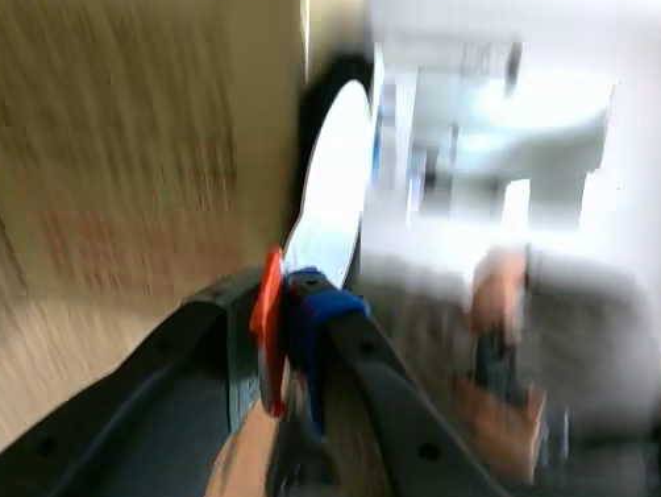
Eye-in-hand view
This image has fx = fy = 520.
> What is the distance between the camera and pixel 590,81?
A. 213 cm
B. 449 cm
A. 213 cm
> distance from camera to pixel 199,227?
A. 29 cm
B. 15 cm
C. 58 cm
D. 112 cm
B. 15 cm
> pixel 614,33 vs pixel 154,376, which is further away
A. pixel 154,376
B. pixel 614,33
B. pixel 614,33
